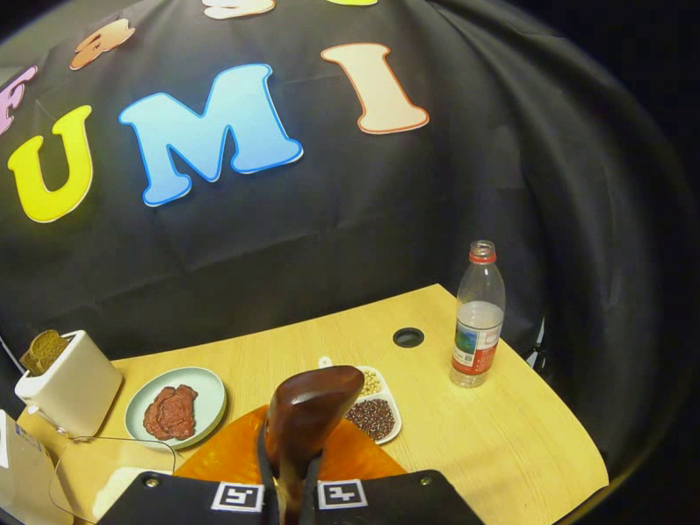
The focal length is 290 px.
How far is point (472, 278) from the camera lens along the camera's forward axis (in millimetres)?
299

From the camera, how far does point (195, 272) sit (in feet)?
1.777

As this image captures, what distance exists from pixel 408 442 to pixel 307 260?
44.2cm

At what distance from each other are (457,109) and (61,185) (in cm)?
97.4

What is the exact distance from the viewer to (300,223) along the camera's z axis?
56.9 cm

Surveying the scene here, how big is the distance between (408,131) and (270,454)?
657 millimetres

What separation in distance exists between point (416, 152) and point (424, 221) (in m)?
0.180

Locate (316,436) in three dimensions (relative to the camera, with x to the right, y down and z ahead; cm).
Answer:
(-0.8, 6.7, 7.8)

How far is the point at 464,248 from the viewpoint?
66.1 centimetres

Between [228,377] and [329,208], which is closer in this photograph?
[228,377]

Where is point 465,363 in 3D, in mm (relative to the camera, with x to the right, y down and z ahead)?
(162, 146, 333)

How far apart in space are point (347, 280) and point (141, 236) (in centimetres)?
47.8

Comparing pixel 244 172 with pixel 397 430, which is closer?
pixel 397 430

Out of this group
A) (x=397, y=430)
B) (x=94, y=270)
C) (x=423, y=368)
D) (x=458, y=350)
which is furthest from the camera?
(x=94, y=270)

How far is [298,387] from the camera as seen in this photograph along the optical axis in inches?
3.10

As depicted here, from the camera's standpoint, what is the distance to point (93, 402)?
0.288 m

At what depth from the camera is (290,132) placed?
512mm

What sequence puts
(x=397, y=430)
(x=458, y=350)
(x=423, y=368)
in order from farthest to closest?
(x=423, y=368) > (x=458, y=350) > (x=397, y=430)

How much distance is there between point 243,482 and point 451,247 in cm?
68.8

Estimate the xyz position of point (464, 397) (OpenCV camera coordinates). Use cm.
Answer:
(17.4, 20.4, 33.2)

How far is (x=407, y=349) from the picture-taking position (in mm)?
452

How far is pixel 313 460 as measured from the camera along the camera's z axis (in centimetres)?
7.9
